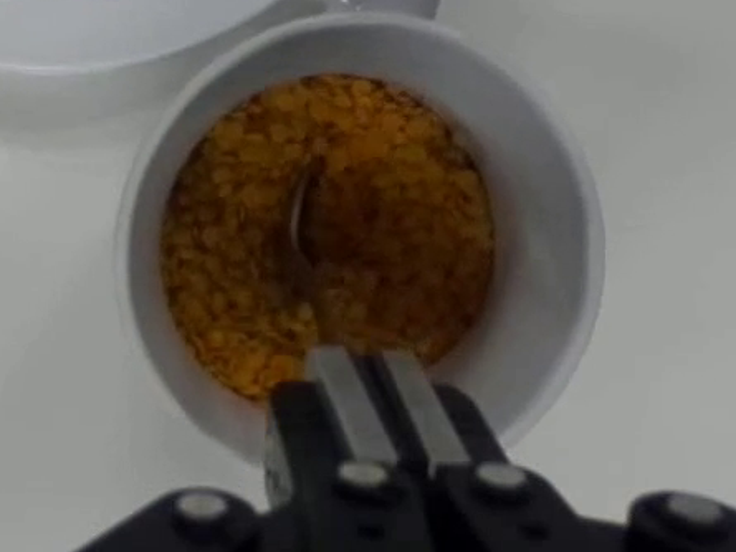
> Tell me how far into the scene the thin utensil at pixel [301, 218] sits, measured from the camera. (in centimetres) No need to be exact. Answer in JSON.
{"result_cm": 21}
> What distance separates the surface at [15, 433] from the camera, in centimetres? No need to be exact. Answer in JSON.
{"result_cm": 30}
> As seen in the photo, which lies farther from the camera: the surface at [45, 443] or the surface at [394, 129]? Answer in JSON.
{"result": "surface at [45, 443]"}
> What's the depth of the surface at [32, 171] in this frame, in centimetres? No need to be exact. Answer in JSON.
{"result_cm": 29}
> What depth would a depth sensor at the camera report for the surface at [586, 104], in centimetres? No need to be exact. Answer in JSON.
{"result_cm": 31}
